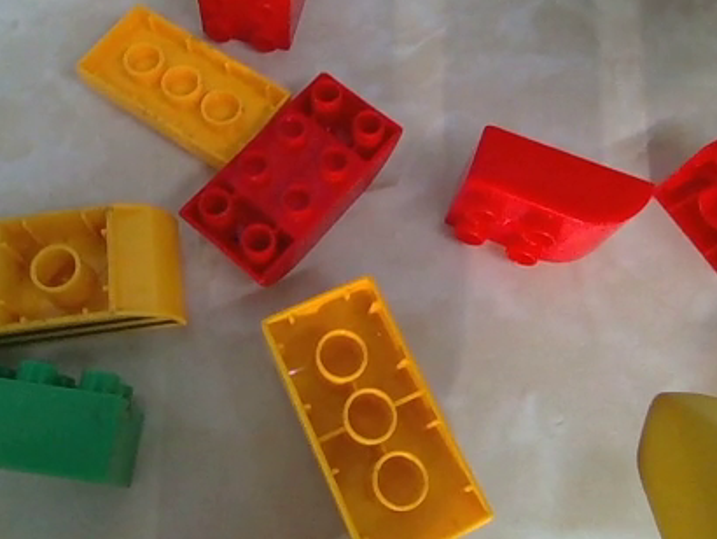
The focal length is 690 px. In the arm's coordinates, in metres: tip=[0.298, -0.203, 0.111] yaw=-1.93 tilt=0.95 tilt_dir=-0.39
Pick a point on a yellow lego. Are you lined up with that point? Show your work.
Yellow lego: at (406, 496)
Spot straight below the gripper: (281, 481)
Error right in the image: about 0.030 m
Error up in the image: about -0.005 m
Image right, in the arm's axes = (cos(yaw), sin(yaw)) = (cos(-1.93), sin(-1.93)) = (-0.352, -0.936)
Image up, in the arm's axes = (-sin(yaw), cos(yaw)) = (0.936, -0.352)
Move = error right * image right + error up * image up = 0.030 * (-0.352, -0.936) + (-0.005) * (0.936, -0.352) = (-0.015, -0.026) m
Target = tip + move = (0.298, -0.203) + (-0.015, -0.026) = (0.283, -0.229) m
Distance to move = sqrt((-0.015)^2 + (-0.026)^2) = 0.030 m
Lined up (within 0.02 m)? 0.030 >= 0.02, so no
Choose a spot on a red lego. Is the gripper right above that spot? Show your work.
Red lego: at (278, 195)
Spot straight below the gripper: (281, 481)
Error right in the image: about -0.001 m
Error up in the image: about 0.072 m
Image right, in the arm's axes = (cos(yaw), sin(yaw)) = (cos(-1.93), sin(-1.93)) = (-0.352, -0.936)
Image up, in the arm's axes = (-sin(yaw), cos(yaw)) = (0.936, -0.352)
Move = error right * image right + error up * image up = -0.001 * (-0.352, -0.936) + 0.072 * (0.936, -0.352) = (0.068, -0.024) m
Target = tip + move = (0.298, -0.203) + (0.068, -0.024) = (0.366, -0.227) m
Distance to move = sqrt(0.068^2 + (-0.024)^2) = 0.072 m
Lined up (within 0.02 m)? 0.072 >= 0.02, so no
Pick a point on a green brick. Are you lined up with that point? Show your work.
Green brick: at (27, 417)
Spot straight below the gripper: (281, 481)
Error right in the image: about -0.059 m
Error up in the image: about 0.011 m
Image right, in the arm's axes = (cos(yaw), sin(yaw)) = (cos(-1.93), sin(-1.93)) = (-0.352, -0.936)
Image up, in the arm's axes = (-sin(yaw), cos(yaw)) = (0.936, -0.352)
Move = error right * image right + error up * image up = -0.059 * (-0.352, -0.936) + 0.011 * (0.936, -0.352) = (0.031, 0.051) m
Target = tip + move = (0.298, -0.203) + (0.031, 0.051) = (0.329, -0.152) m
Distance to move = sqrt(0.031^2 + 0.051^2) = 0.060 m
Lined up (within 0.02 m)? 0.060 >= 0.02, so no
